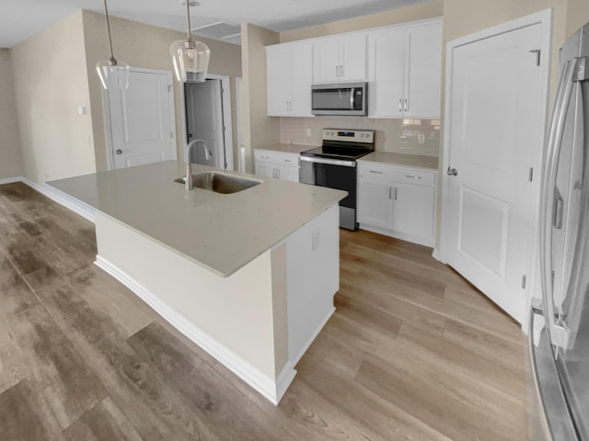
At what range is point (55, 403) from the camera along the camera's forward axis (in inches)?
75.1

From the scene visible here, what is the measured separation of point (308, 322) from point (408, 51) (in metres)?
2.97

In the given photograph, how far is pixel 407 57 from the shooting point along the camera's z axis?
3.82 m

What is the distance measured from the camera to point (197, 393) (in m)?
1.97

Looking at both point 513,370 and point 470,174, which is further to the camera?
point 470,174

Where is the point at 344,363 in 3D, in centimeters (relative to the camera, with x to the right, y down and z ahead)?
(29, 84, 219)

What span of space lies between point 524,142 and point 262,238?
1839mm

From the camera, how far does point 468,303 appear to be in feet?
9.21

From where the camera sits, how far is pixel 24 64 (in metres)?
6.15

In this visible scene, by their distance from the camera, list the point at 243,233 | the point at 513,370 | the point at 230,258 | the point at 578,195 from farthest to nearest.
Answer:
1. the point at 513,370
2. the point at 243,233
3. the point at 230,258
4. the point at 578,195

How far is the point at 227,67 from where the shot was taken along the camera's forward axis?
594 cm

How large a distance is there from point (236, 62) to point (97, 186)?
4185mm

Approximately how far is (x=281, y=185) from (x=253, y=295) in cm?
104

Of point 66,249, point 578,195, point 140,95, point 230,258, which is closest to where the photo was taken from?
point 578,195

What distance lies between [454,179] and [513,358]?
1529 mm

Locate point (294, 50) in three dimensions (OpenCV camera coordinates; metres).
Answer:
(-0.01, -2.14, 4.70)

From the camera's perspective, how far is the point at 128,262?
3076 mm

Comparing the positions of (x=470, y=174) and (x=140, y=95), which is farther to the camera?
(x=140, y=95)

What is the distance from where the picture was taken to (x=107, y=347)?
7.71 feet

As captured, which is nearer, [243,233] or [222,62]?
[243,233]

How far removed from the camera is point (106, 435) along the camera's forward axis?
1.72 metres

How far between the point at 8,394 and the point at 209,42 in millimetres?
5072

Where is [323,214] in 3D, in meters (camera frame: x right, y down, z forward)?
(0.18, -0.04, 2.36)
